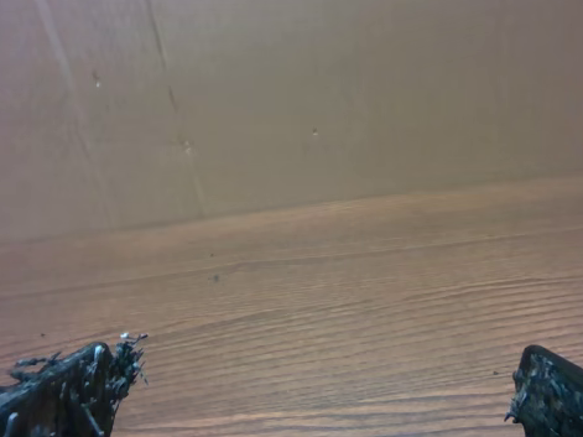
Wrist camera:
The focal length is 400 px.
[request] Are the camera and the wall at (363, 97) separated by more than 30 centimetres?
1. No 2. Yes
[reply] 2.
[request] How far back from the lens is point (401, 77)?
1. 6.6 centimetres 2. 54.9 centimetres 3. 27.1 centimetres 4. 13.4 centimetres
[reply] 2.
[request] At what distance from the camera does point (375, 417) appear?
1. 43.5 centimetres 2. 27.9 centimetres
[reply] 2.
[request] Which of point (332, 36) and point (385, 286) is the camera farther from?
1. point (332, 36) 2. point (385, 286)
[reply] 1.
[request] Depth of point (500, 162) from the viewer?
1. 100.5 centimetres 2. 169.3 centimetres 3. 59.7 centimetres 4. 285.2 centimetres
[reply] 3.
